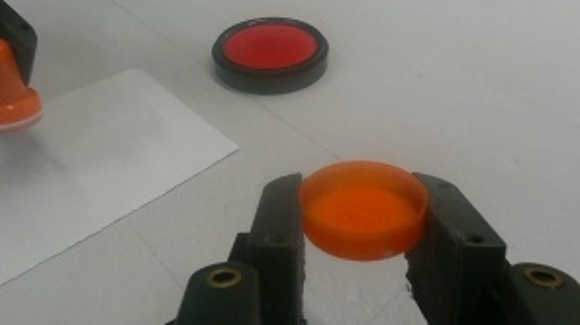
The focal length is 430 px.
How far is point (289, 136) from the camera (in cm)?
21.5
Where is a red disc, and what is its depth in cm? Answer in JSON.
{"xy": [269, 46], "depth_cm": 25.4}
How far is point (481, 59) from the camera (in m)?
0.267
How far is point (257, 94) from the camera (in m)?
0.239
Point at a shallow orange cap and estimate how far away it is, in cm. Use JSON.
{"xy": [363, 224], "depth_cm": 7.5}
